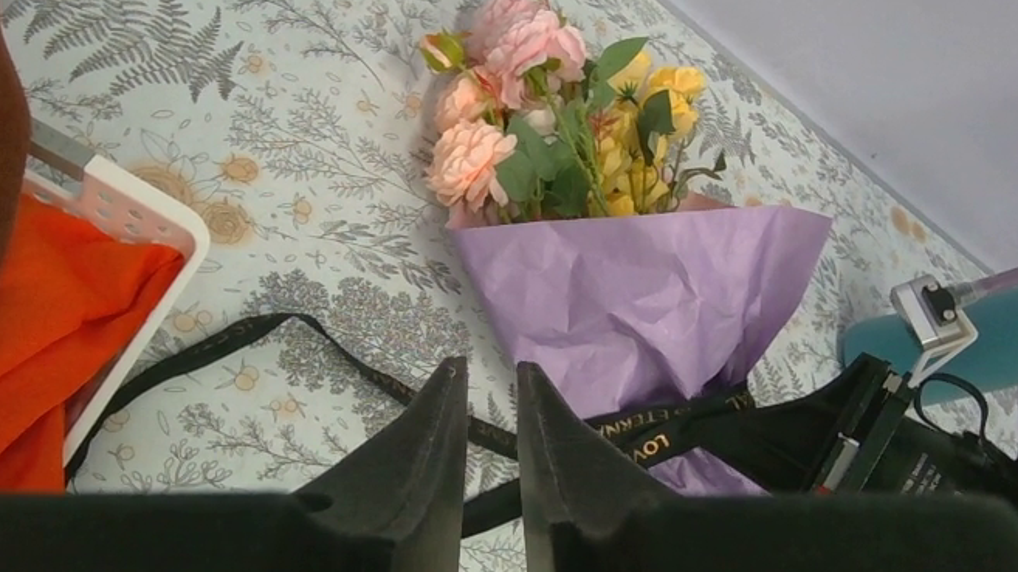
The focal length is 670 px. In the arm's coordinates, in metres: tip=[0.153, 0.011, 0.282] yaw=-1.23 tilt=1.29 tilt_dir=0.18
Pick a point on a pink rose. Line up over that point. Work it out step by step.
Pink rose: at (471, 148)
Spot straight below the gripper: (263, 479)
Error right in the picture ≈ 0.095 m
Error up in the picture ≈ 0.215 m
Picture right, in the arm's axes = (cos(yaw), sin(yaw)) = (cos(-1.23), sin(-1.23)) = (0.334, -0.942)
Picture up, in the arm's axes = (-sin(yaw), cos(yaw)) = (0.942, 0.334)
Move = error right · picture right + error up · picture up = 0.095 · (0.334, -0.942) + 0.215 · (0.942, 0.334) = (0.234, -0.018) m
Goal = tip + move = (0.153, 0.011) + (0.234, -0.018) = (0.387, -0.007) m
Length of the move = √(0.234² + (-0.018)²) = 0.235 m
Lined up before moving (within 0.02 m)? 0.235 ≥ 0.02, so no
